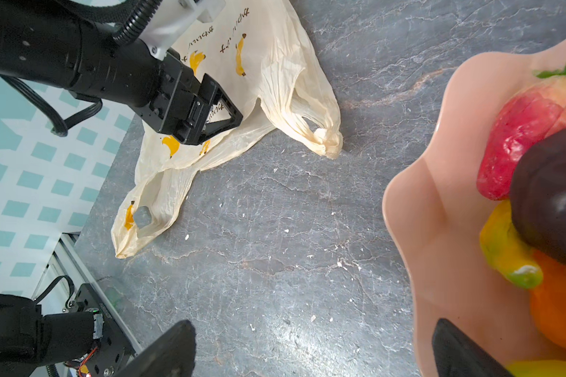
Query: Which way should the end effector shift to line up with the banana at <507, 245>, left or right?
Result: right
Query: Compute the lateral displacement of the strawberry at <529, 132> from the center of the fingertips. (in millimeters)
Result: right 120
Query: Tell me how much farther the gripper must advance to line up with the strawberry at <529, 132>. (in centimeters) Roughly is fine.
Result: 8
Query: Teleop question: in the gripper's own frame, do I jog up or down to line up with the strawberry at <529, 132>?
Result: up
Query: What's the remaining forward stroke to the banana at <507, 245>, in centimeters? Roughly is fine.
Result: 5
